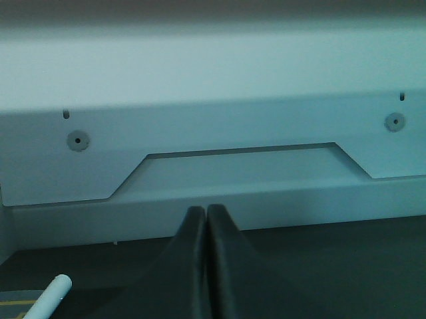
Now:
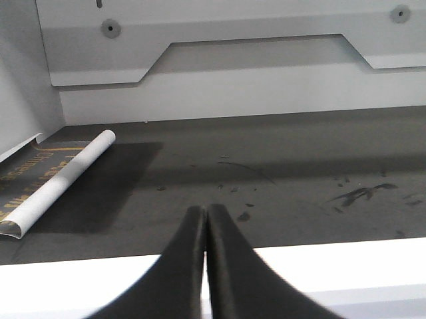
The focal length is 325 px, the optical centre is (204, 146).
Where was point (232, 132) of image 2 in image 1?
hidden
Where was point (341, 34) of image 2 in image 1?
[334, 143]
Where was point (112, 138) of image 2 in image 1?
[66, 287]
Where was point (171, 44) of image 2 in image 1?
[148, 155]
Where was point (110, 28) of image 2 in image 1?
[78, 141]
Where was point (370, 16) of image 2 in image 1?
[363, 124]
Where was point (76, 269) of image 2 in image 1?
out of view
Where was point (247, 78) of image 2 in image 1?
[234, 189]
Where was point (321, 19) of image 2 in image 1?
[312, 128]
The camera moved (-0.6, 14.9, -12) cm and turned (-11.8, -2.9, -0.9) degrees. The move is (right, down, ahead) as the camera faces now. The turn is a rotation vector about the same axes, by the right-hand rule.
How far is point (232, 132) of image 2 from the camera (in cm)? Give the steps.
In image 1: hidden, so can't triangulate
Depth ≈ 87.9 cm
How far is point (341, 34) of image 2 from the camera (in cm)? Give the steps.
In image 1: (334, 143)
Lens distortion: small
Without the rotation = (334, 143) rotated by (11.8, 2.9, 0.9) degrees = (357, 76)
Shift in y = 76 - 34 = 42 px
Pixels from centre = 76 - 146 = -70 px
Depth = (focal length * move down - pixels from centre * move ahead) / shift = (325 * 14.9 - (-70) * (-12)) / 42 = (4842.5 - 840) / 42 = 4002.5 / 42 = 95.3 cm
